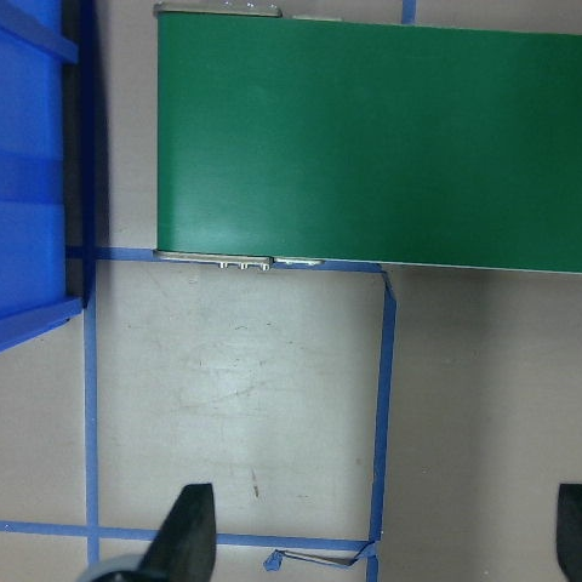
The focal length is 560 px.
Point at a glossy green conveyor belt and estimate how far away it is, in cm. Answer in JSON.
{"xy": [321, 140], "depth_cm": 36.7}
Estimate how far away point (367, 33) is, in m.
0.36
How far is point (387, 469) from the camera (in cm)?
47.1
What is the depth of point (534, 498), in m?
0.47
